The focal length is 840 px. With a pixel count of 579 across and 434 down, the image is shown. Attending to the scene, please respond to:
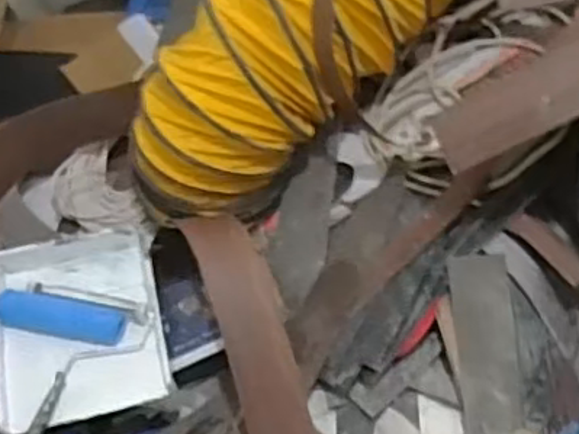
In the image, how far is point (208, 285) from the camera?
4.717 feet

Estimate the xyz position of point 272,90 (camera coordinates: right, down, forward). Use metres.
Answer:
(-0.031, -0.231, 1.528)

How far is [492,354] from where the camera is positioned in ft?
4.804

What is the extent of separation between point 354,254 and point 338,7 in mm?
466

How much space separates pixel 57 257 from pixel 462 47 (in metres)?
0.924

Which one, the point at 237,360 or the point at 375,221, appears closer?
the point at 237,360

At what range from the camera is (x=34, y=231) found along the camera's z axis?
1722mm

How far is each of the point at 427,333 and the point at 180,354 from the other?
1.452 feet

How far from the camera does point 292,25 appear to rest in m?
1.525

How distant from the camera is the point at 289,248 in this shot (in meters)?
1.694

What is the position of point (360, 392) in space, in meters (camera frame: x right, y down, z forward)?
(0.129, 0.317, 1.517)

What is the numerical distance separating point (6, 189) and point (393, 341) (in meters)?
0.895

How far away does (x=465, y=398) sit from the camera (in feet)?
4.794

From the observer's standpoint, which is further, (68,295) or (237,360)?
(68,295)

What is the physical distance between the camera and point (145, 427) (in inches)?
60.53

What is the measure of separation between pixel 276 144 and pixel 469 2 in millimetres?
586

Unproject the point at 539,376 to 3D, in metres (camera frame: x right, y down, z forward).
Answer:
(0.441, 0.282, 1.468)

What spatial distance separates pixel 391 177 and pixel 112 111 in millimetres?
705

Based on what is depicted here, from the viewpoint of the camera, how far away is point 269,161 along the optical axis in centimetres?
152.1

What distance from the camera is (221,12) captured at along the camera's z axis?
1.496m
